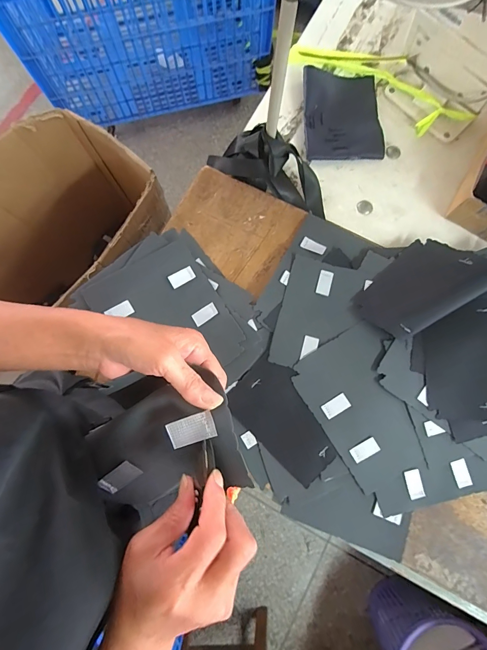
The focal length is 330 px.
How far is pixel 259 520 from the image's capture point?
46.95 inches

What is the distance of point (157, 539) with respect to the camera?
220mm

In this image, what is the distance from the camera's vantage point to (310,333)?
1.525ft

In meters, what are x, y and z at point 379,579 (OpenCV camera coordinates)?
(0.476, 0.889, 1.140)

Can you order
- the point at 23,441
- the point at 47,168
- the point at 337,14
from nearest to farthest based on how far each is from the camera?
the point at 23,441
the point at 337,14
the point at 47,168

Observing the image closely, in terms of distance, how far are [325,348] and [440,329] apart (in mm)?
156

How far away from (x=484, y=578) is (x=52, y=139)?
120.6cm

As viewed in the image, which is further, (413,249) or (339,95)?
(339,95)

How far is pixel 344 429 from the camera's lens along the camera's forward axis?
1.461 feet

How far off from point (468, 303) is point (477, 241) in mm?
148

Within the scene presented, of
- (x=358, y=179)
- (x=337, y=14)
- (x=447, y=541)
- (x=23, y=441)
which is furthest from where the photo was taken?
(x=337, y=14)

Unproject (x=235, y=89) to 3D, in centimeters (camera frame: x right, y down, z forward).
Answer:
(-3.2, -95.6, 132.7)

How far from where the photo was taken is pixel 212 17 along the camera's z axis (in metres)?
1.052

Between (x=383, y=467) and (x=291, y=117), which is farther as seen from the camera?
(x=291, y=117)

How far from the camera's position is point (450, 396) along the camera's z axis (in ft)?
1.470

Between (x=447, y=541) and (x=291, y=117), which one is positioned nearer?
(x=447, y=541)

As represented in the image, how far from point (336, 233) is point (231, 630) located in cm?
133.7

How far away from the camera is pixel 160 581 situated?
7.63 inches

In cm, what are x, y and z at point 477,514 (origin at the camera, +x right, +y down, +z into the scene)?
(32.0, 25.8, 44.5)

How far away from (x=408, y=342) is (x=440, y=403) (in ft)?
0.309

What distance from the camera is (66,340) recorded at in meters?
0.249

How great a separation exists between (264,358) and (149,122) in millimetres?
1498

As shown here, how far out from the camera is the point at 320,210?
0.521 meters
